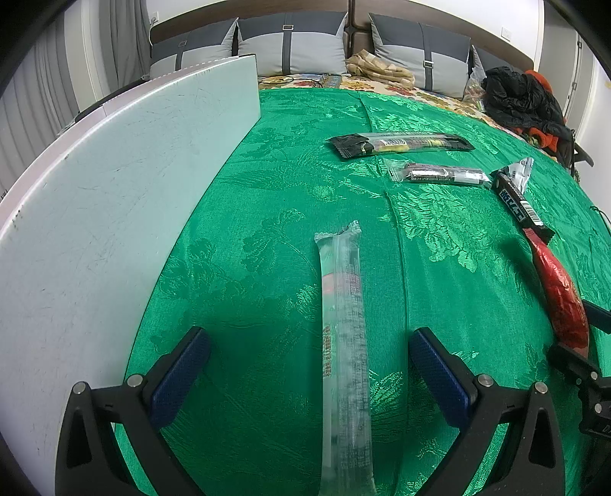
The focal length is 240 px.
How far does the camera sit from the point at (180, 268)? 13.6 cm
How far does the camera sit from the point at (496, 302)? 11.7 cm
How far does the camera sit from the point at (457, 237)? 15.0 cm
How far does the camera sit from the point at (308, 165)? 20.1 cm
